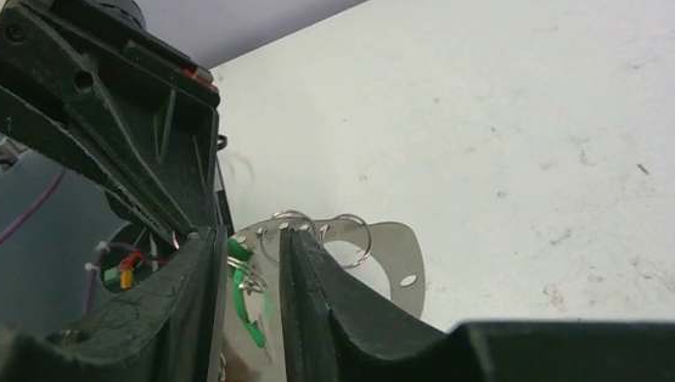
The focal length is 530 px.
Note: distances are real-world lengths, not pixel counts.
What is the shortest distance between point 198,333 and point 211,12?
0.65 metres

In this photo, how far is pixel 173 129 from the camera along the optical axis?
0.769 feet

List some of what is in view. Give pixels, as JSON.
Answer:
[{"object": "green tag", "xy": [238, 296]}]

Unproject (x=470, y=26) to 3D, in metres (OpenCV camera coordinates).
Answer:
(0.150, -0.191, 0.629)

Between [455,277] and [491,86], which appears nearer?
[455,277]

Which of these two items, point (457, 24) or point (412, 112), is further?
point (457, 24)

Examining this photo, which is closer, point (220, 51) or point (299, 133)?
point (299, 133)

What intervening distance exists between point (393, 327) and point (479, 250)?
1.275 feet

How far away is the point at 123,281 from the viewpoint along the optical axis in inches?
19.49

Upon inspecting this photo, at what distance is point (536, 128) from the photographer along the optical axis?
1.696 ft

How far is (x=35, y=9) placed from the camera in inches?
7.60

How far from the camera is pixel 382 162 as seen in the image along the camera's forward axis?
0.53m

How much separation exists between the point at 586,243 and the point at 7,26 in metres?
0.42

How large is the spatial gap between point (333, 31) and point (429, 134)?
23.4cm

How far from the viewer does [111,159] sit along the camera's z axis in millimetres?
199

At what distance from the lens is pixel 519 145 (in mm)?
509

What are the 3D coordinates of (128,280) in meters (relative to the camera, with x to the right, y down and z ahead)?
(-0.205, 0.088, 0.496)

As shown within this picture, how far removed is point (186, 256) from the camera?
4.46 inches
